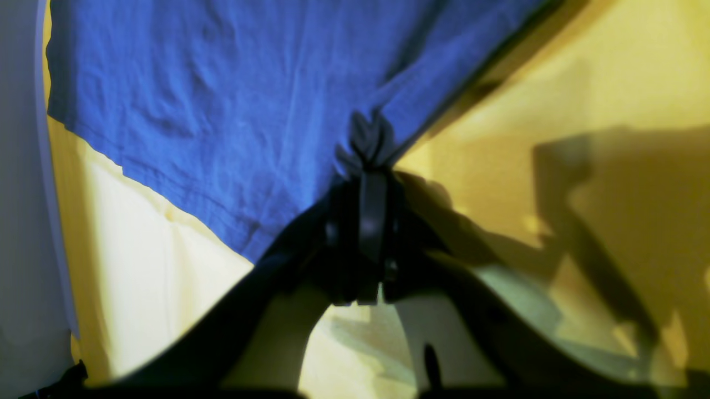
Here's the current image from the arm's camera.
is pixel column 56, row 154 closer than 7 inches to the camera
Answer yes or no. Answer: no
Give me the range from the camera to pixel column 149, row 182. Answer: 7.2 inches
Depth estimate for pixel column 59, row 227, please. Answer: 12.0 inches
Depth estimate for pixel column 99, row 205, please. Answer: 9.3 inches
By how much does the camera's distance to pixel column 69, row 105 exceed its distance to pixel column 352, row 367? Answer: 3.4 inches
how far away is pixel column 131, row 260 from the camera in this shot Answer: 9.1 inches
